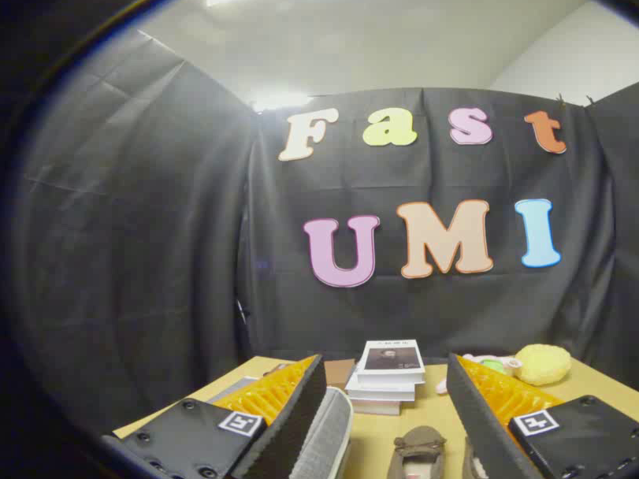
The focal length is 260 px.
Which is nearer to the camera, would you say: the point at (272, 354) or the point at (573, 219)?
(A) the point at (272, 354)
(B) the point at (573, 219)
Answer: (B) the point at (573, 219)
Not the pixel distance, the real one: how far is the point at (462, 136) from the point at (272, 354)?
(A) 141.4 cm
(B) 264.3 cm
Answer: (A) 141.4 cm
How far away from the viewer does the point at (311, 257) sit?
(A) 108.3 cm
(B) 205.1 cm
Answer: (A) 108.3 cm
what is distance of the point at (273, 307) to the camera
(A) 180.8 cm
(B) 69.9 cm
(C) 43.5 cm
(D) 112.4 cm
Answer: (D) 112.4 cm
